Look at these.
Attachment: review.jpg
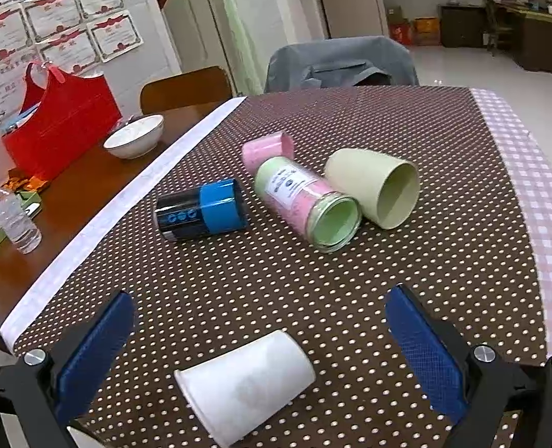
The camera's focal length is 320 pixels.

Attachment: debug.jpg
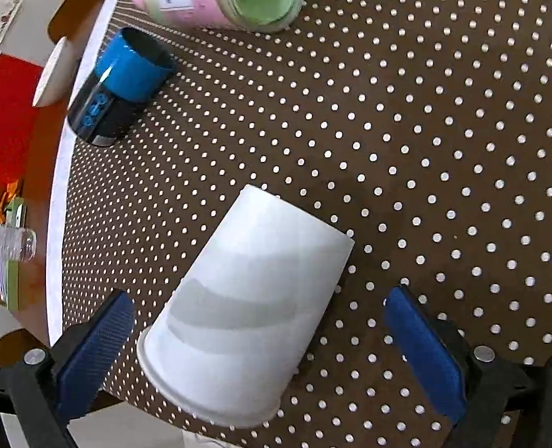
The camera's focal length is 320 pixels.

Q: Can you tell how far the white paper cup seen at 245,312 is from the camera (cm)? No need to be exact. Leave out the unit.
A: 12
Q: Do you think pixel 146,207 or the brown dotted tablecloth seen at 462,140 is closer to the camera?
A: brown dotted tablecloth seen at 462,140
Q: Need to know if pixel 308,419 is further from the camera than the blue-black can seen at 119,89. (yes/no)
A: no
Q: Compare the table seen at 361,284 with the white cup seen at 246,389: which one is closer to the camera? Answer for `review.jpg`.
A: white cup
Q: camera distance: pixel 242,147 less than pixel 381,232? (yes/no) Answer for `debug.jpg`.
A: no
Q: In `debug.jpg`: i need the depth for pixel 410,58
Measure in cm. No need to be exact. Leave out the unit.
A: 14
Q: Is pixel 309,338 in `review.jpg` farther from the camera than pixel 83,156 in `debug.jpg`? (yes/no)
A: no
